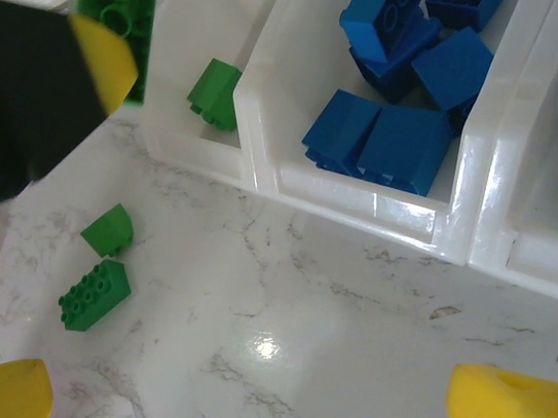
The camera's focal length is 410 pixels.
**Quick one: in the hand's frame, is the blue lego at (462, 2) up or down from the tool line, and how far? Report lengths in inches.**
3.7 up

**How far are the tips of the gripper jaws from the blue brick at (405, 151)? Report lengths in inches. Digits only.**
6.1

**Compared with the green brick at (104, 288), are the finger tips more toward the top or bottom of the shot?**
bottom

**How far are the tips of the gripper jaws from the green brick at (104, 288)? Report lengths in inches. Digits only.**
10.1

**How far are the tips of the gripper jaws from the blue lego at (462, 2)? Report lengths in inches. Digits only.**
9.5

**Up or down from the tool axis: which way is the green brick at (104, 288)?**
down

